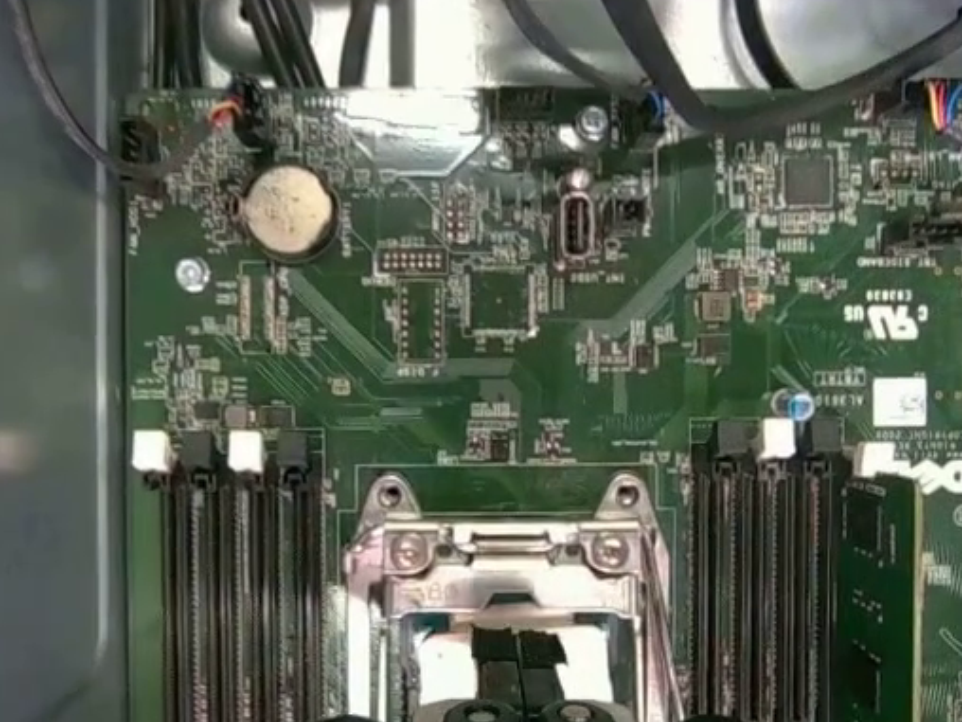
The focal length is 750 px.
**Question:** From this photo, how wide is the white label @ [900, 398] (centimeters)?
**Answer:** 1.3

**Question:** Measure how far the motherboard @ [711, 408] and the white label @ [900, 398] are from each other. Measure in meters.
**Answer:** 0.047

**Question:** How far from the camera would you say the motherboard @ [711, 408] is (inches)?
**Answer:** 7.2

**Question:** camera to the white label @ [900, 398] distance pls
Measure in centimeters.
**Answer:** 18.3

